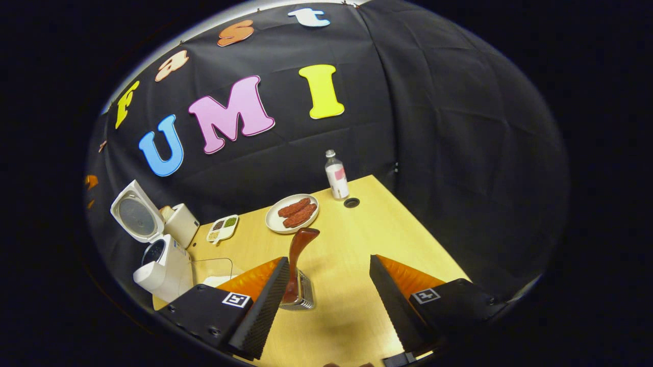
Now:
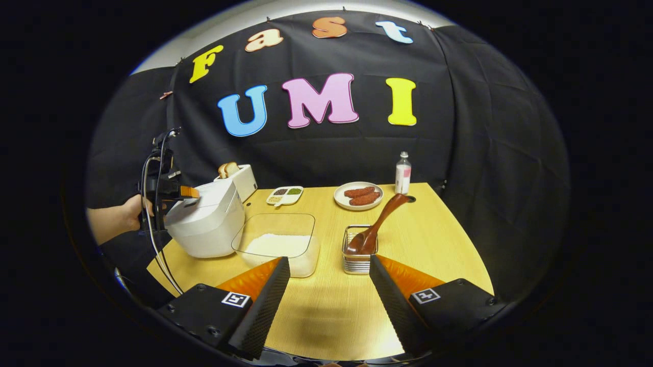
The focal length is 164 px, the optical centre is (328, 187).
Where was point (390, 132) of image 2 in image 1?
[316, 128]
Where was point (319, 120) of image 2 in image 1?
[233, 137]
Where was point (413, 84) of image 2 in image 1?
[332, 68]
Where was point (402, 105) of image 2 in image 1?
[323, 95]
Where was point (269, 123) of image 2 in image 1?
[187, 154]
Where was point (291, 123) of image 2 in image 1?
[206, 149]
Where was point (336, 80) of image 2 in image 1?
[241, 88]
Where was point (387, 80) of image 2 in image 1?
[301, 71]
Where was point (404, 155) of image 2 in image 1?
[330, 154]
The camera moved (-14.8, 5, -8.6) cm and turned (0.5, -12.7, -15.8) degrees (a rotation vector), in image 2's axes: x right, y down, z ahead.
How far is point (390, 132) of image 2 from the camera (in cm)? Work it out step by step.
Same point in image 1: (316, 128)
Lens distortion: too large to triangulate
Depth by eye: about 75.6 cm
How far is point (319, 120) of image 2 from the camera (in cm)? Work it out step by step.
Same point in image 1: (233, 137)
Lens distortion: too large to triangulate
Depth by eye: about 74.8 cm
